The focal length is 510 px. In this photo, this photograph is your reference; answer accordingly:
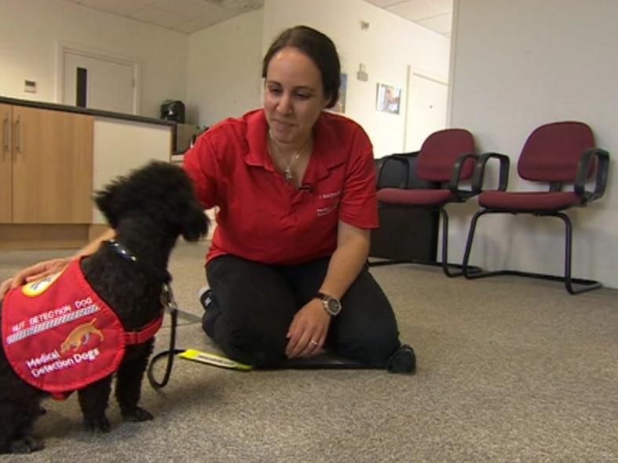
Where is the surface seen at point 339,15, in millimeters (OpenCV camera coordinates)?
(322, -2338, 5576)

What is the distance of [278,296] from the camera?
129 centimetres

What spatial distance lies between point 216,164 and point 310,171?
240mm

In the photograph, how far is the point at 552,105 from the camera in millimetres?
3101

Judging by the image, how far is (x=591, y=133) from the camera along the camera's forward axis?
2.86 metres

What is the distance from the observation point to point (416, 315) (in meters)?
1.91

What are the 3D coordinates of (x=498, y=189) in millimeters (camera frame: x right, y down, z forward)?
(1174, -265, 3239)

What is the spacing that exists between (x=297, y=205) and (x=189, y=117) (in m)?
5.93

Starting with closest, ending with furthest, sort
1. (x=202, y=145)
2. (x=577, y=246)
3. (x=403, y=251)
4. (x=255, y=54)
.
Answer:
(x=202, y=145) < (x=577, y=246) < (x=403, y=251) < (x=255, y=54)

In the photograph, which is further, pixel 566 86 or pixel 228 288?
pixel 566 86

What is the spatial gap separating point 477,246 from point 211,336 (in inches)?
95.7

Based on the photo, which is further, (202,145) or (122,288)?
(202,145)

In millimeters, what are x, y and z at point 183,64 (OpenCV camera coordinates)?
(-1697, -2265, 6879)

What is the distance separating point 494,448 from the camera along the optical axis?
0.88 m

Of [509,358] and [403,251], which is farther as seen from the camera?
[403,251]

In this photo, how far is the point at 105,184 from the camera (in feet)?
2.70

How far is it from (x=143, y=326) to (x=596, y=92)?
2986 mm

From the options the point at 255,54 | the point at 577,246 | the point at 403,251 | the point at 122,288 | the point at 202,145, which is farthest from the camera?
the point at 255,54

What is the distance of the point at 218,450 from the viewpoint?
0.81 meters

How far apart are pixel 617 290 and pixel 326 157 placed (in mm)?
2239

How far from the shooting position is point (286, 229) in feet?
4.17

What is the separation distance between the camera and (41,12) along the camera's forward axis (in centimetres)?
569

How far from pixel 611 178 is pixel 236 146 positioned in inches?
97.0
